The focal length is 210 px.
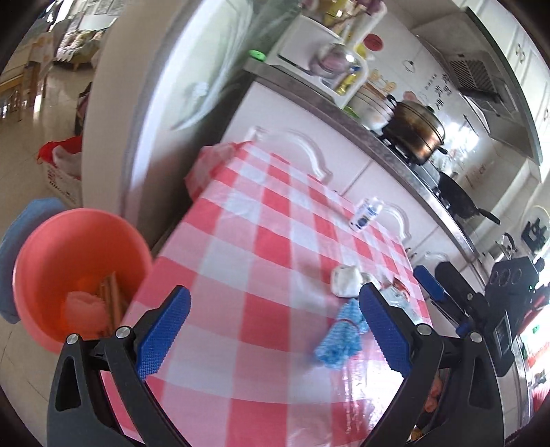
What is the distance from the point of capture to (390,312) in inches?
3.14

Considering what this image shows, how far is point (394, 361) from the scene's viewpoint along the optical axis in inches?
2.50

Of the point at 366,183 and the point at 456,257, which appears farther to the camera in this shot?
the point at 456,257

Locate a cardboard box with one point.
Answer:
[63,182]

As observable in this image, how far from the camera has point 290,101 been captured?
0.495 meters

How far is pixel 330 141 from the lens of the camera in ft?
1.799

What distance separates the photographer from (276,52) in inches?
15.79

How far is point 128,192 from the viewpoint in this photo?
33.0 cm

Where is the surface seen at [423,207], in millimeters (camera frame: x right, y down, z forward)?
(522, -71, 616)

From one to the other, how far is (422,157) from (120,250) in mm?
986

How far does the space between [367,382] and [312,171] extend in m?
0.548

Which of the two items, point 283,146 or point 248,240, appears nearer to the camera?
point 248,240

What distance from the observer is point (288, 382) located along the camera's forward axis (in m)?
0.165

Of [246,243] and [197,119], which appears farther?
[197,119]

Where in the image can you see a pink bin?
(51, 248)

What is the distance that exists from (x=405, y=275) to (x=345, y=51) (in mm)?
592

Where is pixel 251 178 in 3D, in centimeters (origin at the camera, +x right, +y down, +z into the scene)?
(-4.7, -9.2, 38.9)

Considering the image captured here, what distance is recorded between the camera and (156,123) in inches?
11.37

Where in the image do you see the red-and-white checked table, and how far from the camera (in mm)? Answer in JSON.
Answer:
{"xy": [261, 213], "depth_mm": 329}

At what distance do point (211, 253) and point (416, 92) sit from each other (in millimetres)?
1245
